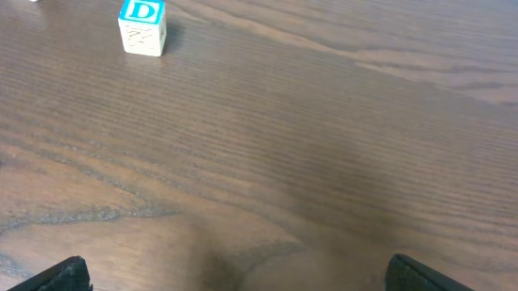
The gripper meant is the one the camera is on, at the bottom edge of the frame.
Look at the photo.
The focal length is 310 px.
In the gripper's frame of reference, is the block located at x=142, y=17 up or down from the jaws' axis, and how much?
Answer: Move 79 millimeters up.
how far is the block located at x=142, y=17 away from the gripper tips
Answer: It's 206 millimeters.
